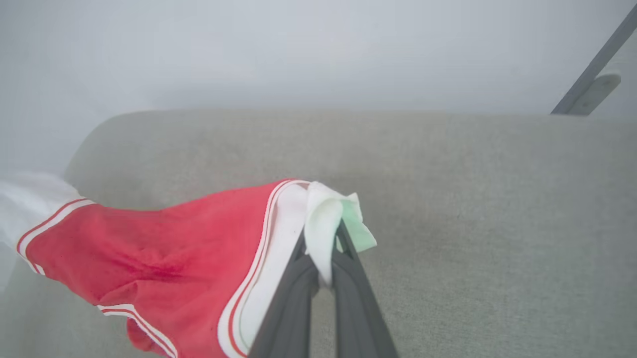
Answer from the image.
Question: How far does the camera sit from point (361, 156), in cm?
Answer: 33.8 cm

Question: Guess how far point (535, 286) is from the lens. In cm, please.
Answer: 22.8 cm

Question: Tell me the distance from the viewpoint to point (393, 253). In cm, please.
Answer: 26.8 cm

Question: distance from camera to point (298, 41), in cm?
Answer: 44.6 cm

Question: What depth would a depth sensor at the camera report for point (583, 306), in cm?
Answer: 21.2 cm

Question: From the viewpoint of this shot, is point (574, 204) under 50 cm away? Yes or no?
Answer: Yes

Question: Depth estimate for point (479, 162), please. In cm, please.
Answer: 30.0 cm

